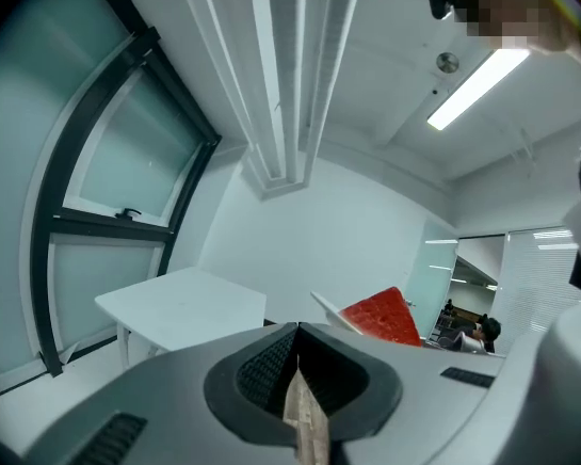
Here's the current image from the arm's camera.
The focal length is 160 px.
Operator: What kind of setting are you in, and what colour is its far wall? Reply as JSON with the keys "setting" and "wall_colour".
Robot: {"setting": "indoor room", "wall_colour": "white"}
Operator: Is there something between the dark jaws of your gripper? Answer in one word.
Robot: Yes
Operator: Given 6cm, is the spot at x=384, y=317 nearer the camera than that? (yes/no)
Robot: no
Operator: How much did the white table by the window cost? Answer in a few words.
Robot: Can't tell from the photo.
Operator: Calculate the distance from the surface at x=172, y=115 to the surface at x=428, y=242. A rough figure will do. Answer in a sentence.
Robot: The surface at x=172, y=115 and the surface at x=428, y=242 sit about 321cm from each other.
